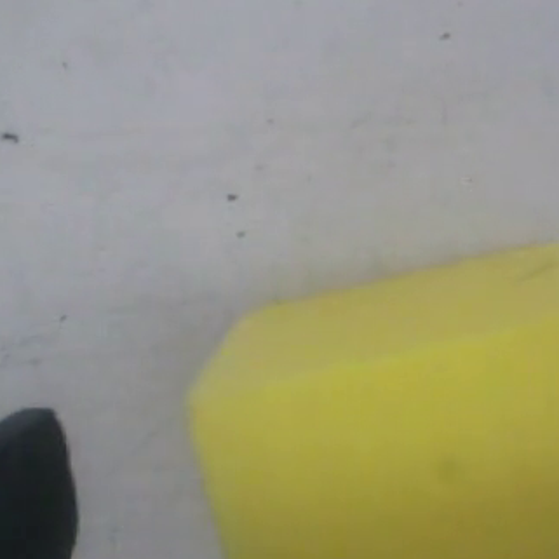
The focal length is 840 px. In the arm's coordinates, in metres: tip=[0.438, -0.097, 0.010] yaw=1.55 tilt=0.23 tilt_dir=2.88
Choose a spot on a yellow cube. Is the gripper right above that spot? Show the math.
Yellow cube: at (455, 457)
Where the gripper would land: (388, 503)
Offset right in the image: about 0.006 m
Offset up in the image: about 0.014 m
Image right, in the arm's axes = (cos(yaw), sin(yaw)) = (cos(1.55), sin(1.55)) = (0.021, 1.000)
Image up, in the arm's axes = (-sin(yaw), cos(yaw)) = (-1.000, 0.021)
Move = offset right * image right + offset up * image up = 0.006 * (0.021, 1.000) + 0.014 * (-1.000, 0.021) = (-0.014, 0.006) m
Goal = tip + move = (0.438, -0.097) + (-0.014, 0.006) = (0.424, -0.091) m
Distance to move = sqrt((-0.014)^2 + 0.006^2) = 0.015 m
Lined up (within 0.02 m)? 0.015 < 0.02, so yes
